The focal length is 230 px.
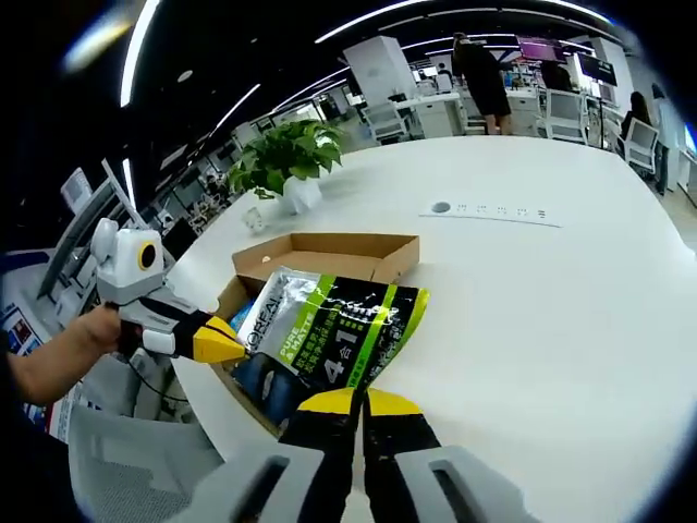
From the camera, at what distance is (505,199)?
0.385m

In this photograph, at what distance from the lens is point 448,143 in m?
0.735

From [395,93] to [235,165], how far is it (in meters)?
5.076

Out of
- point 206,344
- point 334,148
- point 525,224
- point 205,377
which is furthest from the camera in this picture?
point 334,148

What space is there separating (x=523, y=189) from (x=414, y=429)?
53.8 centimetres

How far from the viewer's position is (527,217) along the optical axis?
0.331 meters

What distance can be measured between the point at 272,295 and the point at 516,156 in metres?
0.743

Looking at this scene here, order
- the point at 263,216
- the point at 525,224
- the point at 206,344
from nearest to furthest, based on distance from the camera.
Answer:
the point at 206,344 → the point at 525,224 → the point at 263,216

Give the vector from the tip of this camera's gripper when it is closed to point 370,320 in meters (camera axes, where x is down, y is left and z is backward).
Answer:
(-0.033, 0.004, 0.000)

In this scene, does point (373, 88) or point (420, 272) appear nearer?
point (420, 272)

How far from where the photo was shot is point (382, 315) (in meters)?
0.126

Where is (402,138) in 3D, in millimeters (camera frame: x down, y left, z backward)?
(-1964, -616, -2720)

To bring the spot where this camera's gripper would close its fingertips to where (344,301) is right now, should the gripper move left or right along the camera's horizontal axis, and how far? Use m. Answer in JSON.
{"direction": "left", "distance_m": 0.020}

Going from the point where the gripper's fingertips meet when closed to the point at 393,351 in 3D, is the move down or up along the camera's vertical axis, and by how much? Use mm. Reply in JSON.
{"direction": "up", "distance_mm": 18}

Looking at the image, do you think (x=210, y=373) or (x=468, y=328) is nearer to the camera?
(x=468, y=328)

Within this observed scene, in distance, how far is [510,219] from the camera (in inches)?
13.63

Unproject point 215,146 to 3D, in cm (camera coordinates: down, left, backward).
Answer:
(-379.7, 404.6, -477.5)

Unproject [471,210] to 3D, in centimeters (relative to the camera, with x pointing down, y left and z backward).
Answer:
(-13.8, -22.4, -40.3)

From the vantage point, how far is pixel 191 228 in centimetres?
221.5

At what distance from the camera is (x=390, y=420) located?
0.252 feet

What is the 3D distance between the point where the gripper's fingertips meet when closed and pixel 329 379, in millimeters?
28

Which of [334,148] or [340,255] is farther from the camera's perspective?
[334,148]

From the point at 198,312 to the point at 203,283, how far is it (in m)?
0.656

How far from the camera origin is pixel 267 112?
4787mm

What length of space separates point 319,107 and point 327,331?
21.513ft

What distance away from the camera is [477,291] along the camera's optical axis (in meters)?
0.284

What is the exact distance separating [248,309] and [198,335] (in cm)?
26.4
